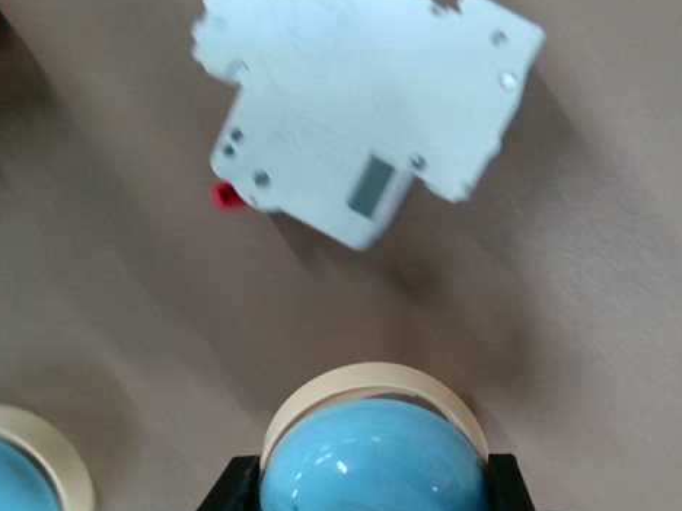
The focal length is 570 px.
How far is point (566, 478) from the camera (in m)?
0.185
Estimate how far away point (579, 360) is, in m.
0.176
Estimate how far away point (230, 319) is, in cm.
18.6
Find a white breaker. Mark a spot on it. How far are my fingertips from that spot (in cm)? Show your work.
Where the fingertips would meet: at (372, 478), depth: about 16.4 cm
White breaker: at (375, 88), depth: about 13.2 cm
Ahead = object depth - fingertip depth = 13.2 - 16.4 = -3.2 cm
Right of the fingertips: about 0.3 cm
Down from the fingertips: about -10.3 cm
Total distance = sqrt(ahead^2 + right^2 + down^2) = sqrt((-3.2)^2 + 0.3^2 + (-10.3)^2) = 10.8 cm
